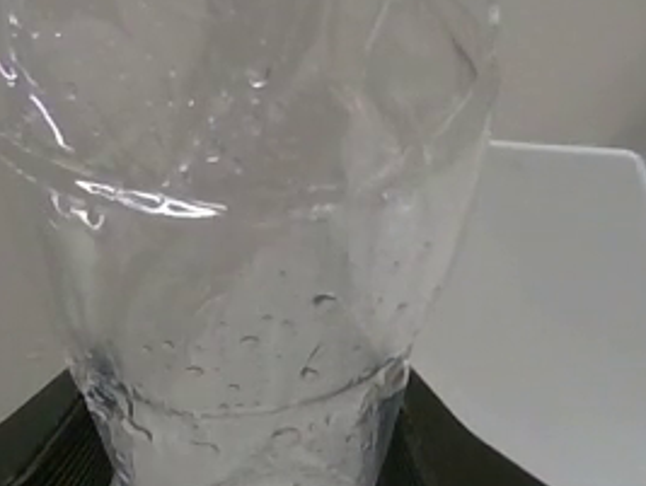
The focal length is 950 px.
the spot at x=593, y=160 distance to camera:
300 mm
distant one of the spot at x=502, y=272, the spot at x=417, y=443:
the spot at x=502, y=272
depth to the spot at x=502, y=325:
359 mm
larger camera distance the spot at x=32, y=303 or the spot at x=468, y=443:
the spot at x=32, y=303
